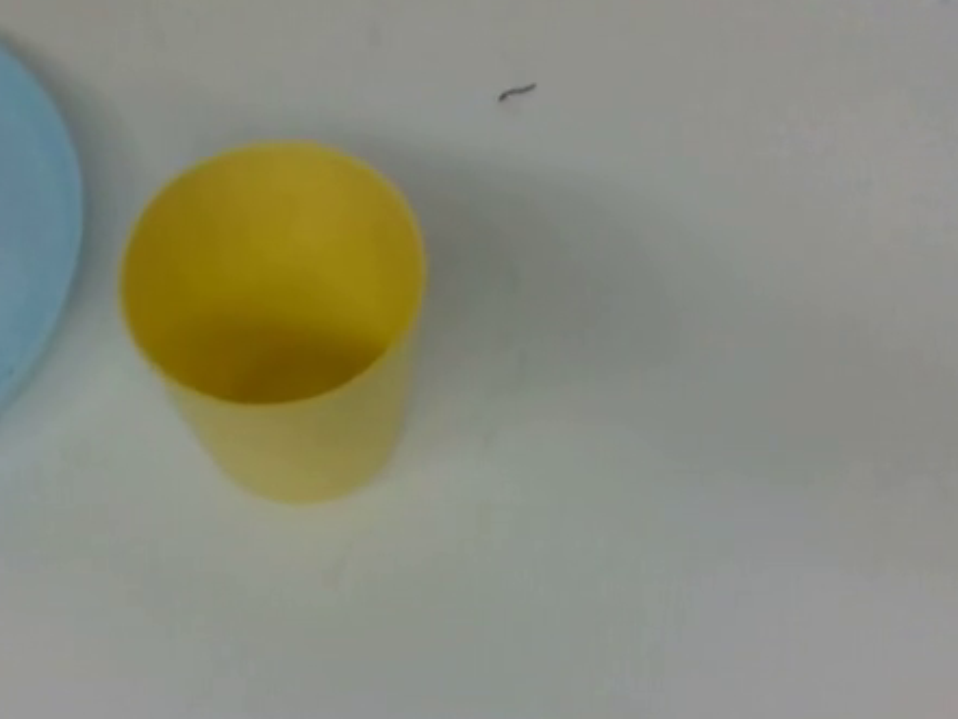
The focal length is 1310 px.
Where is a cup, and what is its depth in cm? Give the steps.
Location: (270, 285)
Opposite edges: (241, 485), (294, 142)
Span in the image = √((294 - 241)² + (485 - 142)²) = 347 px
Real span ≈ 9.7 cm
Distance = focal length · real span / span in the image = 1310 · 9.7 / 347 = 36.6 cm
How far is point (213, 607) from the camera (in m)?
0.382
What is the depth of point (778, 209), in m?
0.409
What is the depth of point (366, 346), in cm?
39.8
